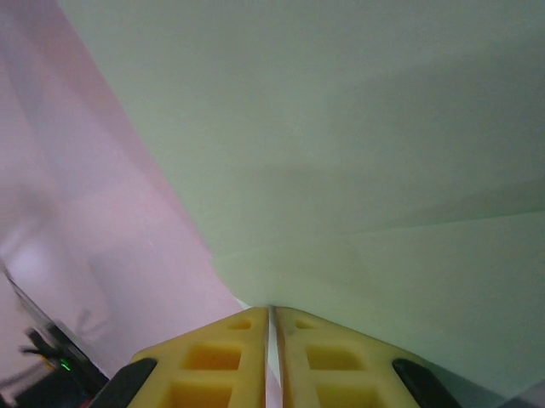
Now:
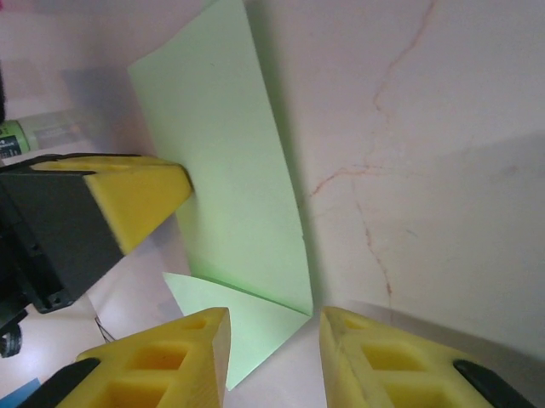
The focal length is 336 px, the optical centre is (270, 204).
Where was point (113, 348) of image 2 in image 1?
on the gripper
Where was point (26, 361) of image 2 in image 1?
out of view
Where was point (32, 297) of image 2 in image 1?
moved
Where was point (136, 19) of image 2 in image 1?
out of view
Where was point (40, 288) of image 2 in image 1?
moved
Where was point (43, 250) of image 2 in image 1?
out of view
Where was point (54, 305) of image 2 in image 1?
moved
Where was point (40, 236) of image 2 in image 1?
out of view
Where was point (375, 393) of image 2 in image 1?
on the gripper
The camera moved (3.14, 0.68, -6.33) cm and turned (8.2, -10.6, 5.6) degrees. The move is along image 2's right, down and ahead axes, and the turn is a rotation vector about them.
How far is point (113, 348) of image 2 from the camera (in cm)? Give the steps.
In image 1: it moves with the camera, so can't triangulate
Estimated depth ≈ 6.8 cm
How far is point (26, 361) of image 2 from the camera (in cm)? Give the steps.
In image 1: out of view, so can't triangulate
Estimated depth ≈ 59.9 cm
